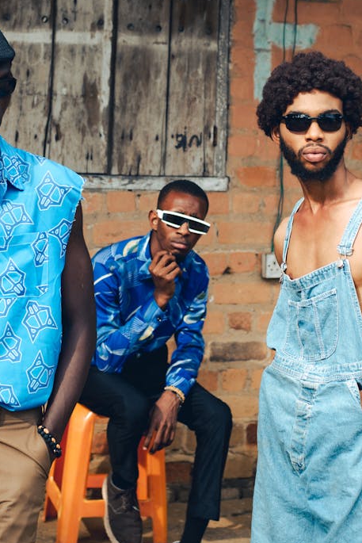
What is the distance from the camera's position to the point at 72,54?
17.3 feet

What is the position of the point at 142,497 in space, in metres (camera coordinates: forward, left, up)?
(4.88, 0.17, -1.04)

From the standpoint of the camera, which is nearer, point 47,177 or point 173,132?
point 47,177

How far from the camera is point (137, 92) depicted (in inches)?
212

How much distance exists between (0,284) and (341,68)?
121cm

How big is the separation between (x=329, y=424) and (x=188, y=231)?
65.9 inches

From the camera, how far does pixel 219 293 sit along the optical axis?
219 inches

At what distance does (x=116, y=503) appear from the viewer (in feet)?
15.5

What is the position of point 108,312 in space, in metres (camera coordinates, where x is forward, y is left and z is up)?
(4.62, 0.31, -0.18)

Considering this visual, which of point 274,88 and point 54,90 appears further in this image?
point 54,90

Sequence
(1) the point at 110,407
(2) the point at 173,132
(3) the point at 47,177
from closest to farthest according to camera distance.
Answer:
1. (3) the point at 47,177
2. (1) the point at 110,407
3. (2) the point at 173,132

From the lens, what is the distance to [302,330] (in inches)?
123

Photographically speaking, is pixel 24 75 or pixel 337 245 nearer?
pixel 337 245

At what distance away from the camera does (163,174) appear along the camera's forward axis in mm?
5479

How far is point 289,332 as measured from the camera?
10.4 ft

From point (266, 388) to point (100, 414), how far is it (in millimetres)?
1554

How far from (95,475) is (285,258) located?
88.1 inches

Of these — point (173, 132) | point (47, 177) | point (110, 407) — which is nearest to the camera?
point (47, 177)

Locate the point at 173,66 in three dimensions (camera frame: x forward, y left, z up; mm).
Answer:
(5430, 37, 1056)

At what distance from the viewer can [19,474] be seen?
2.87m

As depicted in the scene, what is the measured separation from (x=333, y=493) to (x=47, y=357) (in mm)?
898

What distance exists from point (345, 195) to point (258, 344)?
2.62m

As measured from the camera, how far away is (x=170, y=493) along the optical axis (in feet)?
18.4
